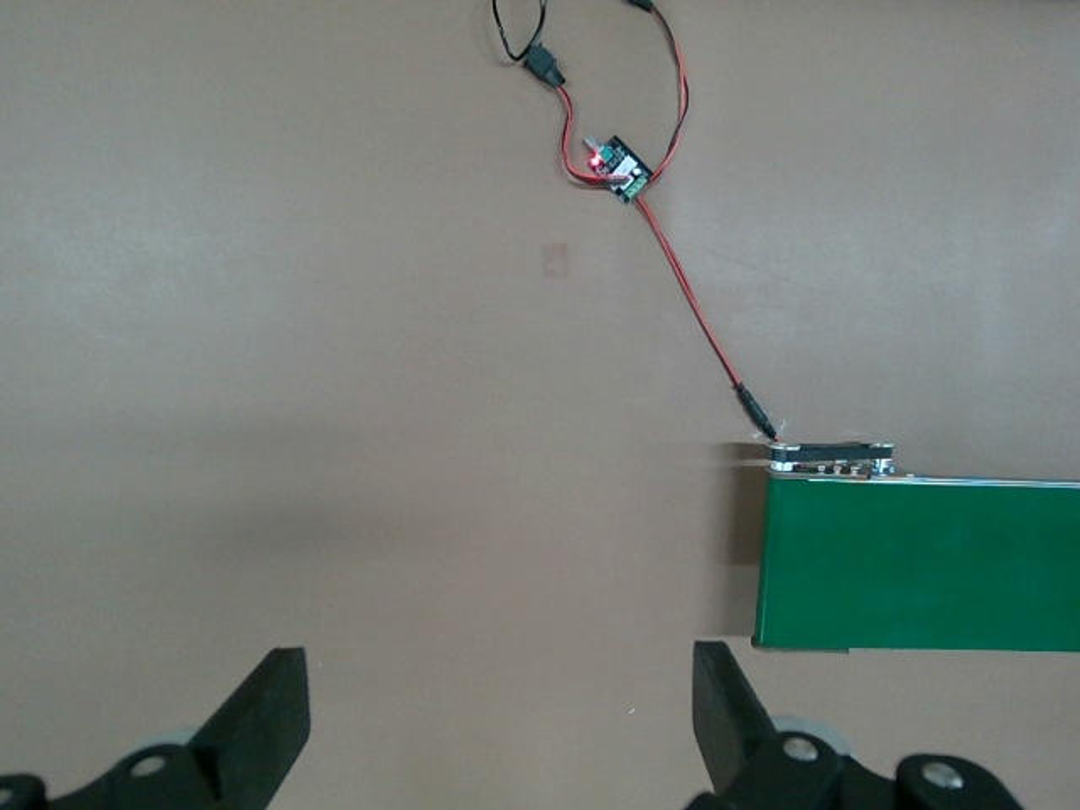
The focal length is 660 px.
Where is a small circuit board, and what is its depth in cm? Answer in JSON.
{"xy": [613, 159], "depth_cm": 56.6}
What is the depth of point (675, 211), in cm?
57.9
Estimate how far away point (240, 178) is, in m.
0.56
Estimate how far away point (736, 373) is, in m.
0.60
